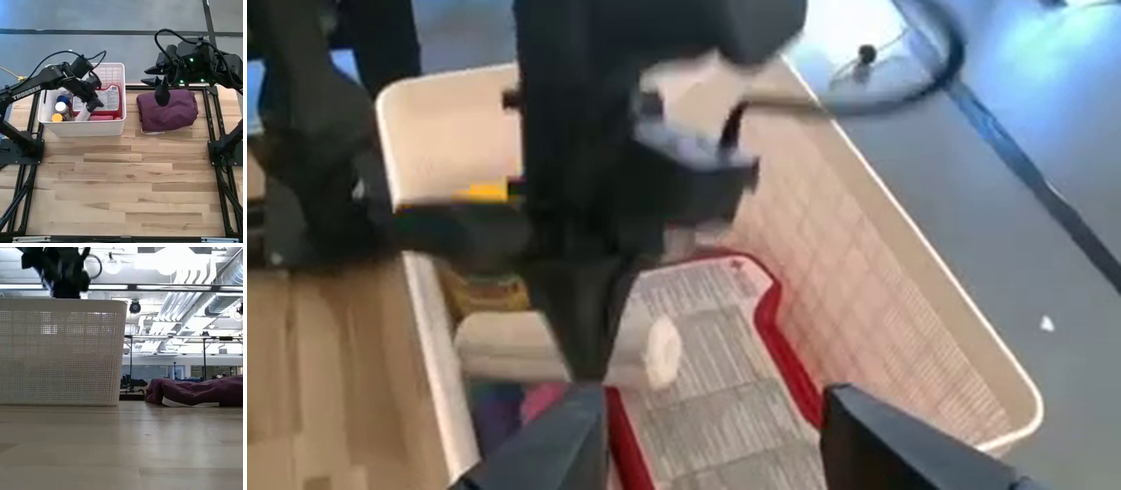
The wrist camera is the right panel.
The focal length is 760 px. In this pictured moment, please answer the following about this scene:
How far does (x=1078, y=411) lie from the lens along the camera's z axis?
1.733 meters

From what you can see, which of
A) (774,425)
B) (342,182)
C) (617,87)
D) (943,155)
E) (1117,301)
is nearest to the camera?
(617,87)

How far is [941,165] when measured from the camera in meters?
2.305

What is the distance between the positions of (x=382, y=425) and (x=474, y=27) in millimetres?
2060

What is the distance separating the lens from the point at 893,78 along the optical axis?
2.619 meters

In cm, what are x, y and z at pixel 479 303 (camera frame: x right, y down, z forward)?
(-14.8, 4.3, 54.3)

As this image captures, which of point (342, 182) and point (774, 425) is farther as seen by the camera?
point (342, 182)

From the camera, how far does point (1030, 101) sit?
2.562 m

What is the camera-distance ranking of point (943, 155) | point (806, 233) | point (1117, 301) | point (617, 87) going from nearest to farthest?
point (617, 87) → point (806, 233) → point (1117, 301) → point (943, 155)

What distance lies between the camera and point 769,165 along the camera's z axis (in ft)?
2.037

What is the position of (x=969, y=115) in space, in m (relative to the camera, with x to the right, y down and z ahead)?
(0.905, -0.408, 2.486)

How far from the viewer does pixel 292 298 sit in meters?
0.664

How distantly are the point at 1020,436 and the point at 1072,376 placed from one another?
160.1cm

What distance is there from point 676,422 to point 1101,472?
4.821ft

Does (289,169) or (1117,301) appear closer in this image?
(289,169)

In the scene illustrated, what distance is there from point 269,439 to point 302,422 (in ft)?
0.085

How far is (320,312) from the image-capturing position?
658 millimetres

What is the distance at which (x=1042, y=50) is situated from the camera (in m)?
2.789

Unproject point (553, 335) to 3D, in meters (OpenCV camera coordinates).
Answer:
(-0.066, 0.046, 0.380)

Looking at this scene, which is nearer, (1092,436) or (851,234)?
(851,234)

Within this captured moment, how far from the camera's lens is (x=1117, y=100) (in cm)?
260.9

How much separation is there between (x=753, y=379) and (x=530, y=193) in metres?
0.259

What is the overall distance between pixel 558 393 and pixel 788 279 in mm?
207
